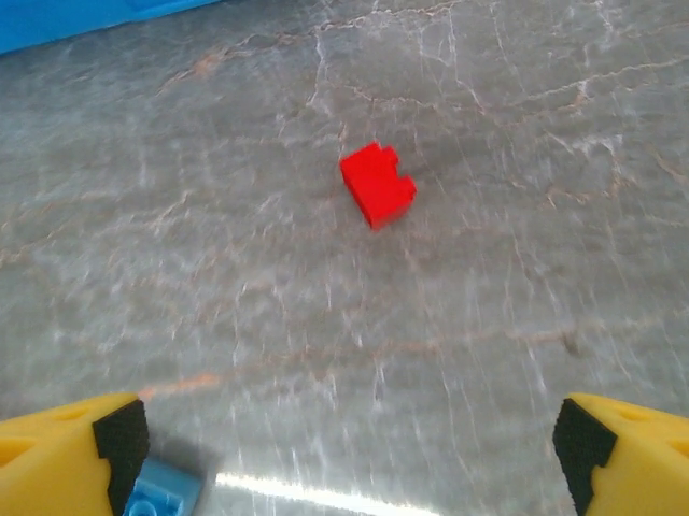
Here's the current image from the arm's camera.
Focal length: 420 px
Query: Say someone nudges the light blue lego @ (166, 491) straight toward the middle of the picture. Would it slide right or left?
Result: right
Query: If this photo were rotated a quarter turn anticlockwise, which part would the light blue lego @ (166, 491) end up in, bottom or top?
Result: bottom
